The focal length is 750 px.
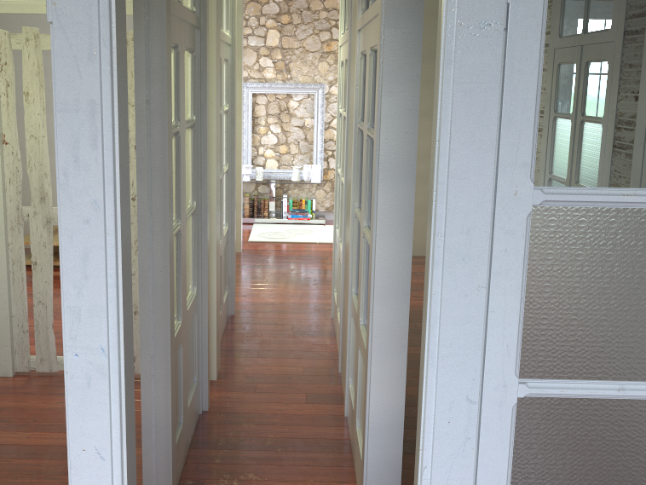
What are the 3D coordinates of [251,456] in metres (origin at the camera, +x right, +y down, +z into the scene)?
(-0.35, 1.06, 3.75)

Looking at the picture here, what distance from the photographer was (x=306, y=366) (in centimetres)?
496

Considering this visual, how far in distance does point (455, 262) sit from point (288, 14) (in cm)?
853

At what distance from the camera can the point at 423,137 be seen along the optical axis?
26.1ft

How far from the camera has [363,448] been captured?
3.09m

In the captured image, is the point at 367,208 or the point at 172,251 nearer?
the point at 172,251

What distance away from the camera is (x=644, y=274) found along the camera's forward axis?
167 cm

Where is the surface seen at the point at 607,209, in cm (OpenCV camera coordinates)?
(60, -7, 163)

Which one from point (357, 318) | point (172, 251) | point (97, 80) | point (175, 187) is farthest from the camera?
point (357, 318)

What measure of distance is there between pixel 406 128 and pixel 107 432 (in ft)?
5.16

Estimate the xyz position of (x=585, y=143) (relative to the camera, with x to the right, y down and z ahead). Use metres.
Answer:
(0.55, -0.21, 1.60)

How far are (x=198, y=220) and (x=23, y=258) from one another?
131cm

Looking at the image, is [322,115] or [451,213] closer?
[451,213]

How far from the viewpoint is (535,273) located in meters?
1.66

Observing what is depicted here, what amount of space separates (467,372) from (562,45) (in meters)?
0.72

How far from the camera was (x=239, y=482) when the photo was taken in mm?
3503

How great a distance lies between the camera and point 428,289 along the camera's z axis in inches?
65.7

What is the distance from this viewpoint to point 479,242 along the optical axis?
5.29ft

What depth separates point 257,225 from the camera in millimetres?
9579

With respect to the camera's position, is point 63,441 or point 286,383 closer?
point 63,441

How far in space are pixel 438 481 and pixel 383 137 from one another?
4.52ft

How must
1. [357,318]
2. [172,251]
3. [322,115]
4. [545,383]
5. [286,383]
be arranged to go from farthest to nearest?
[322,115] → [286,383] → [357,318] → [172,251] → [545,383]

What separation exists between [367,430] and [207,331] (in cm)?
140
